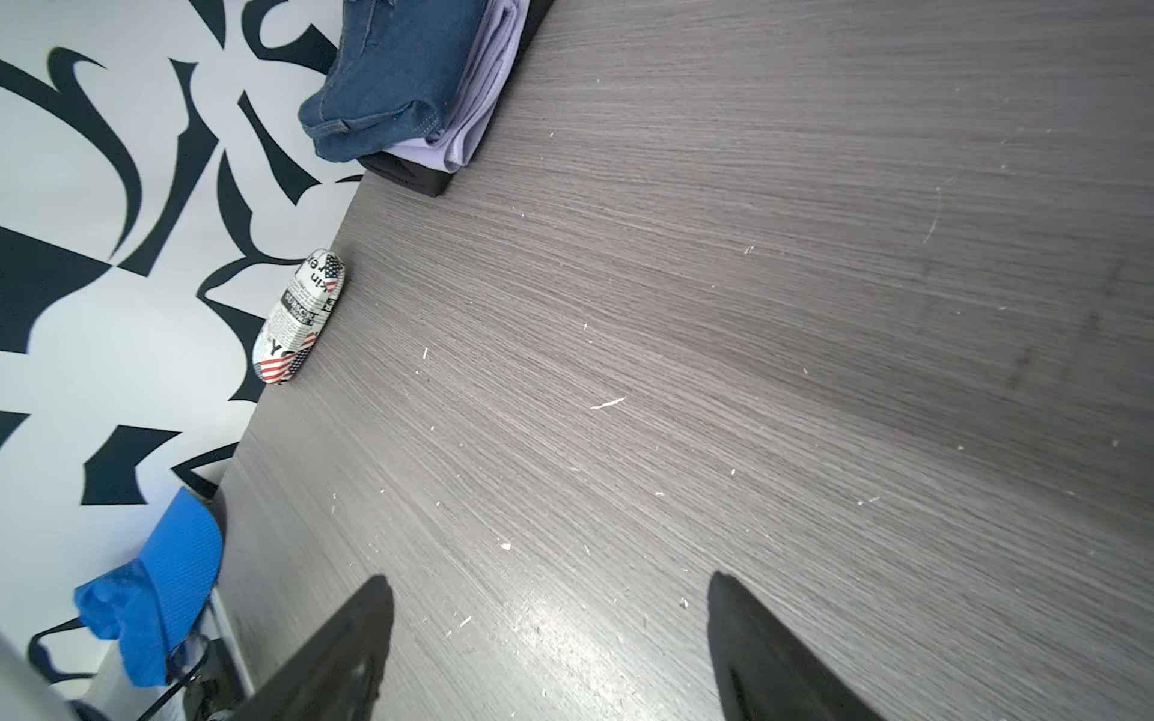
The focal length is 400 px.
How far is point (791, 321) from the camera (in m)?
0.224
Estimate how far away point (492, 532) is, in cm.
28.8
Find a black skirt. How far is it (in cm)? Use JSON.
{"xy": [412, 175], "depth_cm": 41.7}
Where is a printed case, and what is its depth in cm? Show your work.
Position in the image: (299, 319)
Edges: (263, 381), (334, 253)
Apparent span = √((334 - 263)² + (381 - 253)²) = 146 px
True span ≈ 15.8 cm
Depth = focal length · true span / apparent span = 400 · 15.8 / 146 = 43.3 cm
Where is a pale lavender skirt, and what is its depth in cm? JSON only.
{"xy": [487, 106], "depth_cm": 37.7}
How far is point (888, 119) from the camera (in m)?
0.224
